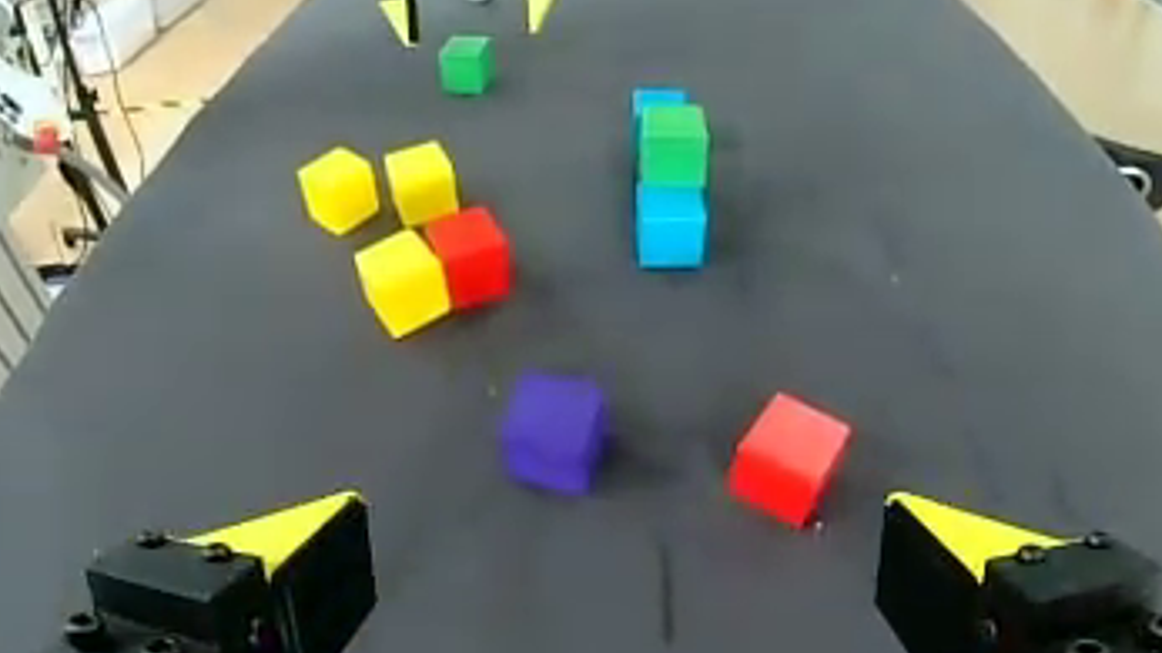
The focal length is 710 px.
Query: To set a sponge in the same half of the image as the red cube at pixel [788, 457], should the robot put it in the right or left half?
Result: Right
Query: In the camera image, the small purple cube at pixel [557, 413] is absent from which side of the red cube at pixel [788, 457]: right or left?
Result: Right
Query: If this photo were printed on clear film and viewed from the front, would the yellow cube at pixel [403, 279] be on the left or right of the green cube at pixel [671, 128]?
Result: Left
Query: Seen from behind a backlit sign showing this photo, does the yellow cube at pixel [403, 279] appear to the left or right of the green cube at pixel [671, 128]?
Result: Right
